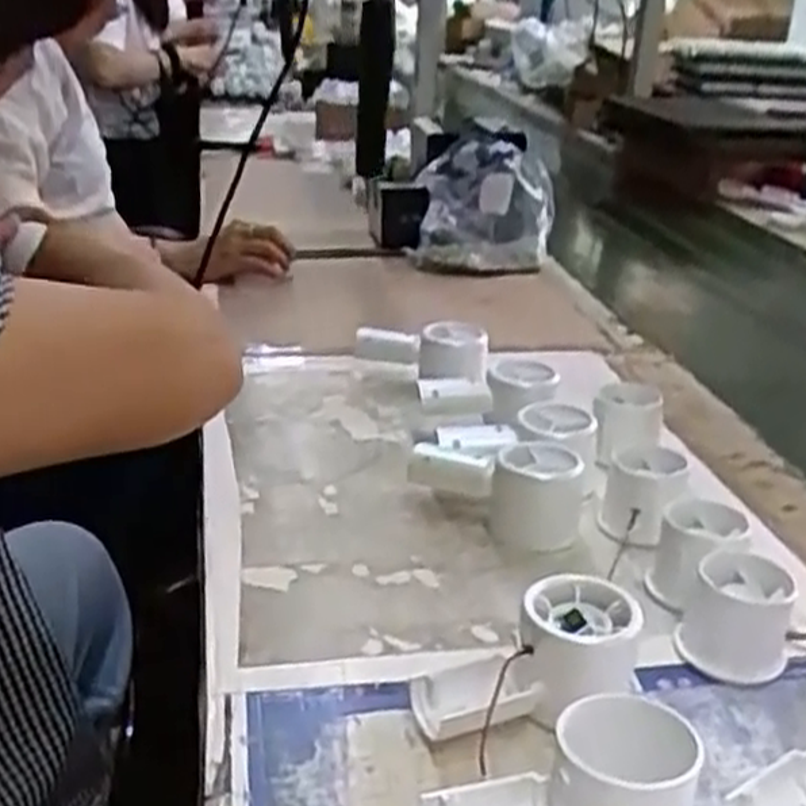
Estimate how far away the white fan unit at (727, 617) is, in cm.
57.8
